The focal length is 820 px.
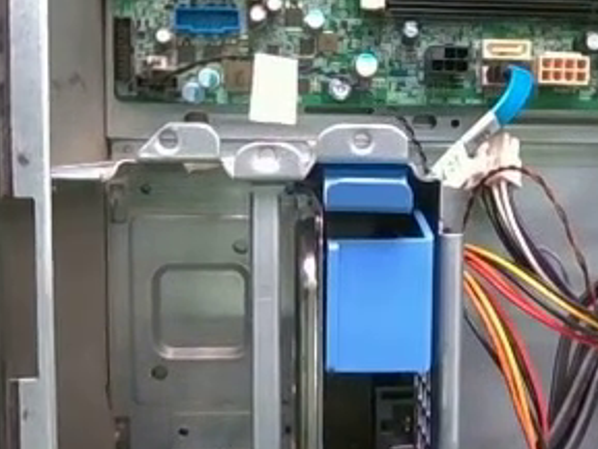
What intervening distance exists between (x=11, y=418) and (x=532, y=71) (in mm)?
212

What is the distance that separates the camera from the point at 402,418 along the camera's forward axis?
0.540 feet

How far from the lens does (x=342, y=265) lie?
0.157m

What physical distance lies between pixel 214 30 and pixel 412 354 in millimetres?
166

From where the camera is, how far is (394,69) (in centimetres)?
29.1

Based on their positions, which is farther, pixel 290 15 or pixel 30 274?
pixel 290 15

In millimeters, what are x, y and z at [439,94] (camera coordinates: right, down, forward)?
(51, -47, 293)

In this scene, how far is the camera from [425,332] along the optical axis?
0.159m

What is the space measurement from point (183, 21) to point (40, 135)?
0.501 feet

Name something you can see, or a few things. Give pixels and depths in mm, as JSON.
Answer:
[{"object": "disk", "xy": [379, 298], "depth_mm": 158}]

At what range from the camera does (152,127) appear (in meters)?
0.297

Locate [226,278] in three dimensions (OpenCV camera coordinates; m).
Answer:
(-0.027, 0.020, 0.314)

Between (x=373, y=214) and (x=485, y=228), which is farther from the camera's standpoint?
(x=485, y=228)

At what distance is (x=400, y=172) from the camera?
155 mm

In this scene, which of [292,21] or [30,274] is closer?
[30,274]

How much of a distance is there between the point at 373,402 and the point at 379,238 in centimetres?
3.4

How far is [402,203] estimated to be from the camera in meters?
0.153

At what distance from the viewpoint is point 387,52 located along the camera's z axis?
0.952ft
